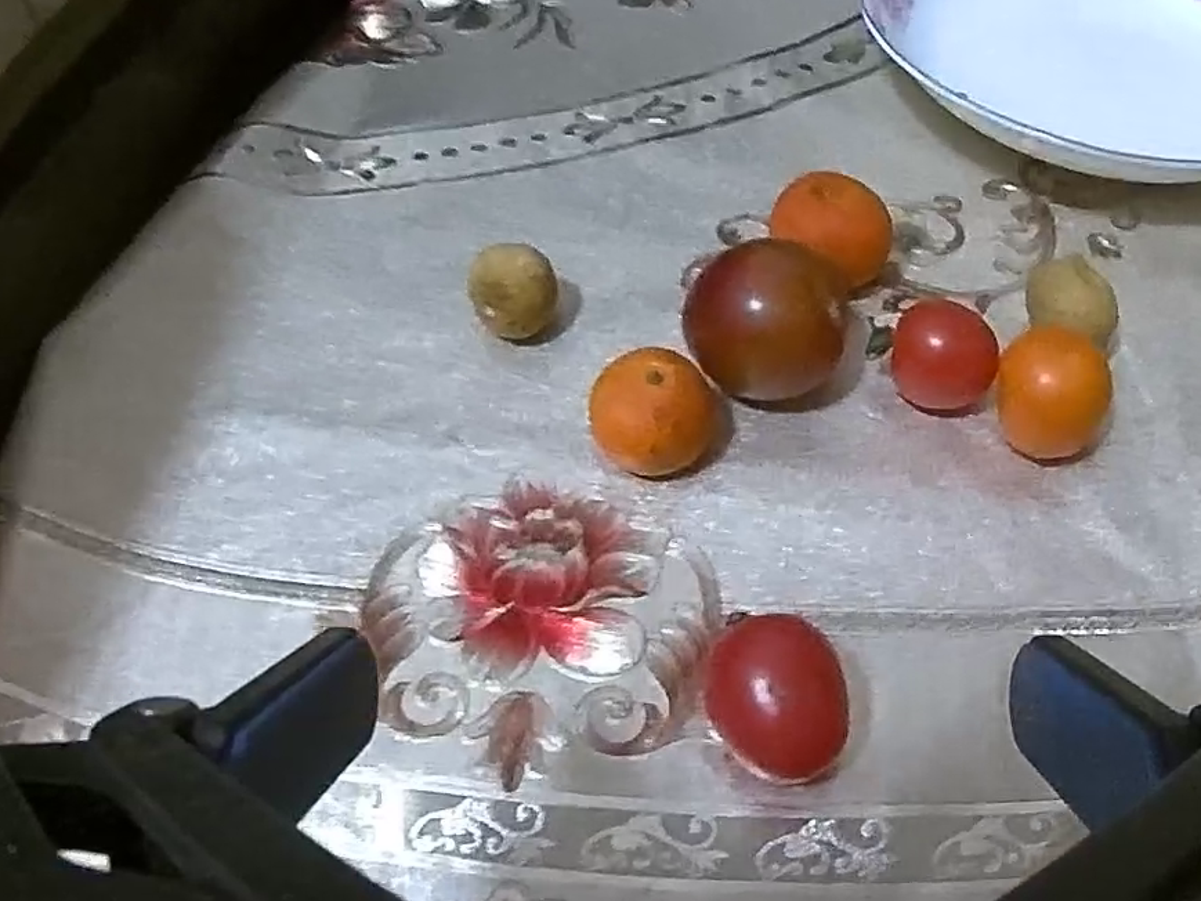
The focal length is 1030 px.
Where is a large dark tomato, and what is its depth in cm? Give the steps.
Position in the image: (760, 314)
Edge pixels: (744, 244), (783, 399)
Apparent size = sqrt((783 - 744)**2 + (399 - 244)**2) = 160 px
Real size ~ 4.0 cm
Distance = focal length * real size / apparent size = 1030 * 4.0 / 160 = 25.8 cm
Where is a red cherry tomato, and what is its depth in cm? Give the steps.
Position in the image: (946, 358)
Edge pixels: (945, 300), (945, 412)
Apparent size = 412 - 300 = 112 px
Real size ~ 2.9 cm
Distance = focal length * real size / apparent size = 1030 * 2.9 / 112 = 26.7 cm
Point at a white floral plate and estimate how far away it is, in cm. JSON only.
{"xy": [1106, 46], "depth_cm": 36.3}
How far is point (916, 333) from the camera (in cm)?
25.6
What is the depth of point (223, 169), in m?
0.319
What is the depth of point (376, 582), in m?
0.235
